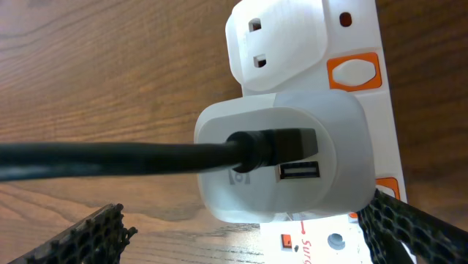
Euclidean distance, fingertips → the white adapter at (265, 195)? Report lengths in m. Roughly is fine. Distance from the claw tips to the white adapter at (265, 195) is estimated at 0.02 meters.
